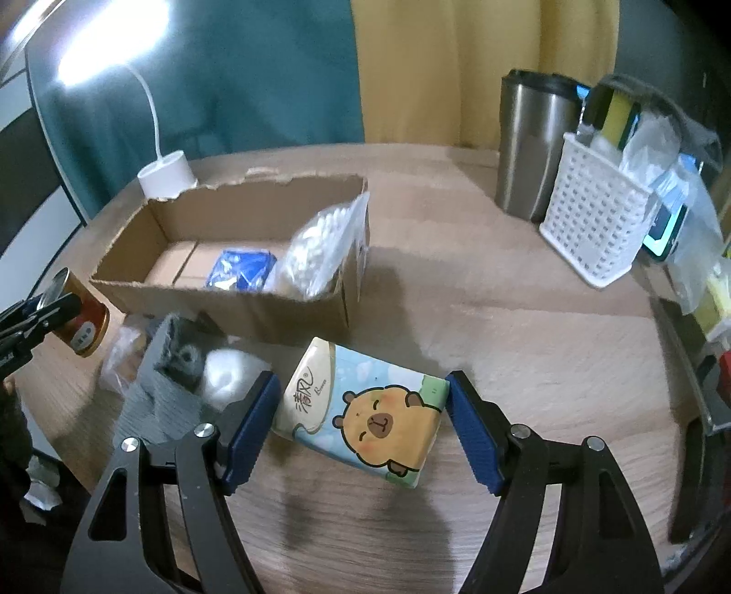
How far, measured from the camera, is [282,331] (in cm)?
17.9

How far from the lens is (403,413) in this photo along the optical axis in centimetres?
10.0

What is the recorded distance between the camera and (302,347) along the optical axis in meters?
0.196

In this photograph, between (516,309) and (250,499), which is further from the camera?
(516,309)

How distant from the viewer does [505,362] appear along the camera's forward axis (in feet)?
0.566

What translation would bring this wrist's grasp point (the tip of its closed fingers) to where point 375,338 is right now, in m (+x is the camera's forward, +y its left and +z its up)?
(0.067, -0.010, 0.009)

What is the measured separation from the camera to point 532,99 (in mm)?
170

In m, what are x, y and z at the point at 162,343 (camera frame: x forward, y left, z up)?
(0.122, 0.104, -0.024)

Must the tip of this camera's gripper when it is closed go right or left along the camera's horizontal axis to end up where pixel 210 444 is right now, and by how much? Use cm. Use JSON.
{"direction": "left", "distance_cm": 4.4}

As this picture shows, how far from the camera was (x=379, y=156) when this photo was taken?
1.307ft

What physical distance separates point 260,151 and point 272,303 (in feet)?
1.485

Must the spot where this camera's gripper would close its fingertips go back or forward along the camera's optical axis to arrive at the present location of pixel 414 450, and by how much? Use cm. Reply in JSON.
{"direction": "back", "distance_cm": 3.7}

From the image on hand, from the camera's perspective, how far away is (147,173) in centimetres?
31.8

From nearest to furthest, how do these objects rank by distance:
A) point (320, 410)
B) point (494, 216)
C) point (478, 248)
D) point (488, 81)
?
point (320, 410) < point (478, 248) < point (494, 216) < point (488, 81)

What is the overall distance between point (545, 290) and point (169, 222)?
395mm

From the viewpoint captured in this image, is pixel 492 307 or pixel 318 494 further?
pixel 492 307

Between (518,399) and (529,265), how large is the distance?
13.2 cm

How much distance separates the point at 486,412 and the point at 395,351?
0.108 m

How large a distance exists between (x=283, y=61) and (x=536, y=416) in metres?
0.541

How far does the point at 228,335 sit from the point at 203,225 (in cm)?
14.1

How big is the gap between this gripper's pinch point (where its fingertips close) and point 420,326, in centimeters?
8.3

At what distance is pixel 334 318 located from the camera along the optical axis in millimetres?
157

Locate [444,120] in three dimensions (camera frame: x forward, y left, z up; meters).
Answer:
(0.377, -0.138, 0.290)

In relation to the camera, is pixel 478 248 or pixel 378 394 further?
pixel 478 248

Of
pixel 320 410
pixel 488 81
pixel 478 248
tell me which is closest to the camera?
pixel 320 410

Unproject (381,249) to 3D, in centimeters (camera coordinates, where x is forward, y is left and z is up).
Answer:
(25.5, -2.0, 4.5)

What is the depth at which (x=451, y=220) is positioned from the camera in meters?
0.277
